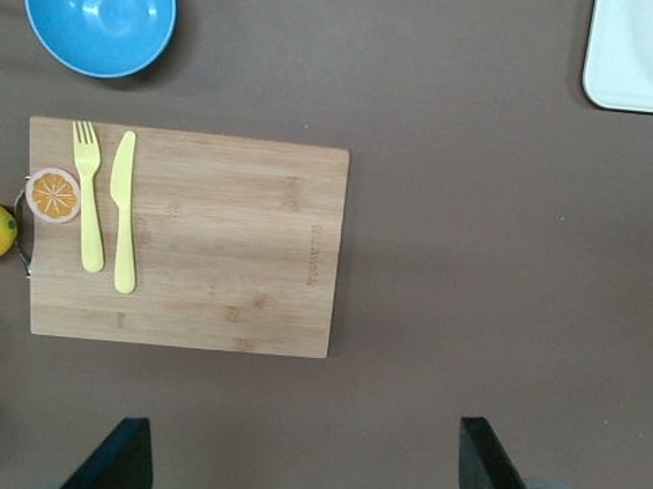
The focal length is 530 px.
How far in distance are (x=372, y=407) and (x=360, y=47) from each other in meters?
0.41

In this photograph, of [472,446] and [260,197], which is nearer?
[472,446]

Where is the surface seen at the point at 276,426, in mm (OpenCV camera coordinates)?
(-60, 218, 633)

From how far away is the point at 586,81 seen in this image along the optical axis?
55.3cm

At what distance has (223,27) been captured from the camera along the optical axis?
0.53 m

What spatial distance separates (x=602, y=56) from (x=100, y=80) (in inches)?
20.92

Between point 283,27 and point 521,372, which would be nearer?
point 283,27

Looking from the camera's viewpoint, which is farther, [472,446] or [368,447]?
[368,447]

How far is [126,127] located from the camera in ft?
1.77

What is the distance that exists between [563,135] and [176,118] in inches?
16.53

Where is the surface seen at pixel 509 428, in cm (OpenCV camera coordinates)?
(22.6, 22.8, 64.6)

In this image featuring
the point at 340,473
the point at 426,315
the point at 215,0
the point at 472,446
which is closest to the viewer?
the point at 472,446

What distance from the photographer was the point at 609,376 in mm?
634

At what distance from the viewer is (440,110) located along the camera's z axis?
55.8cm

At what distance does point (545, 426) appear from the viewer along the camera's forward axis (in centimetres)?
64.6

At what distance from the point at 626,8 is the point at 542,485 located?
57.3 centimetres

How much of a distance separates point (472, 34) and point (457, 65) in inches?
1.38

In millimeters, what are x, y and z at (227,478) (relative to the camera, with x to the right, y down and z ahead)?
(-120, 286, 647)

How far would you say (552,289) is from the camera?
1.993 ft

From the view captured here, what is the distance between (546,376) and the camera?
632 mm

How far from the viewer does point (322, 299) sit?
0.59m

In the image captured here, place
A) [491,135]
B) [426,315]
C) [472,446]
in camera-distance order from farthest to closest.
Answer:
1. [426,315]
2. [491,135]
3. [472,446]

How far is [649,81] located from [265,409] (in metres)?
0.57
